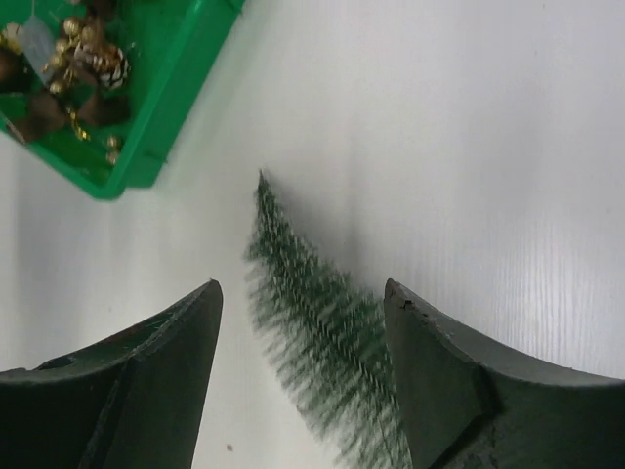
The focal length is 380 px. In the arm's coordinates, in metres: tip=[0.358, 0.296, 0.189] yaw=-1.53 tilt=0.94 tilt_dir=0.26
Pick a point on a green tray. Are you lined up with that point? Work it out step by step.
Green tray: pixel (179, 34)
Going straight down, the gripper lands at: (366, 270)
Error right in the image ≈ -0.132 m
Error up in the image ≈ 0.180 m
Image right, in the arm's axes = (cos(yaw), sin(yaw)) = (cos(-1.53), sin(-1.53)) = (0.041, -0.999)
Image up, in the arm's axes = (-sin(yaw), cos(yaw)) = (0.999, 0.041)
Move = error right × image right + error up × image up = -0.132 × (0.041, -0.999) + 0.180 × (0.999, 0.041) = (0.174, 0.139) m
Target = tip + move = (0.358, 0.296) + (0.174, 0.139) = (0.532, 0.435) m
Length of the move = √(0.174² + 0.139²) = 0.223 m
Lined up (within 0.02 m)? 0.223 ≥ 0.02, so no
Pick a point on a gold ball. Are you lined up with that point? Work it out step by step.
Gold ball: pixel (70, 24)
Going straight down, the gripper lands at: (366, 270)
Error right in the image ≈ -0.256 m
Error up in the image ≈ 0.216 m
Image right, in the arm's axes = (cos(yaw), sin(yaw)) = (cos(-1.53), sin(-1.53)) = (0.041, -0.999)
Image up, in the arm's axes = (-sin(yaw), cos(yaw)) = (0.999, 0.041)
Move = error right × image right + error up × image up = -0.256 × (0.041, -0.999) + 0.216 × (0.999, 0.041) = (0.205, 0.265) m
Target = tip + move = (0.358, 0.296) + (0.205, 0.265) = (0.563, 0.561) m
Length of the move = √(0.205² + 0.265²) = 0.335 m
Lined up (within 0.02 m)? 0.335 ≥ 0.02, so no
